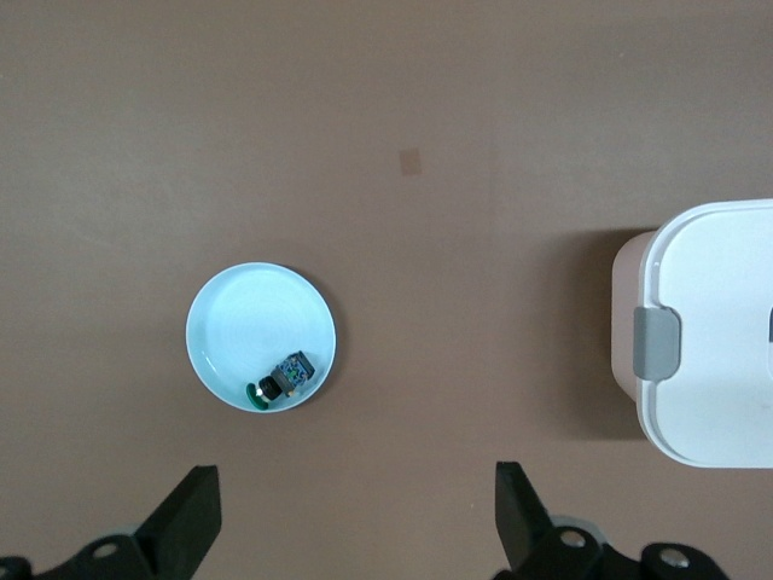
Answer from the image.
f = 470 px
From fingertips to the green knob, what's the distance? Distance is 41.0 cm.
